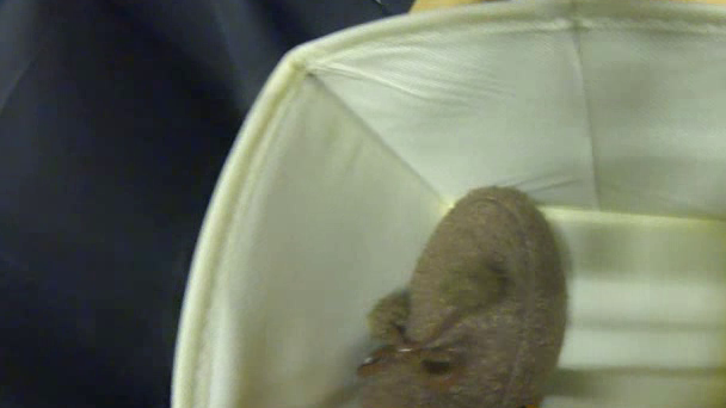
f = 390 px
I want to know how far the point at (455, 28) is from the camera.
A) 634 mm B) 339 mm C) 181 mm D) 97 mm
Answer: D
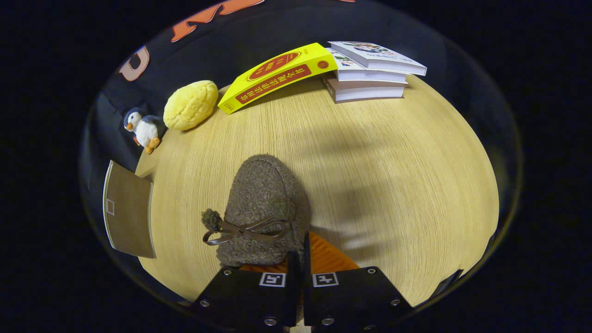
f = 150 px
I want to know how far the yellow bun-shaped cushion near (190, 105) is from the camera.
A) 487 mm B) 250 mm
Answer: B
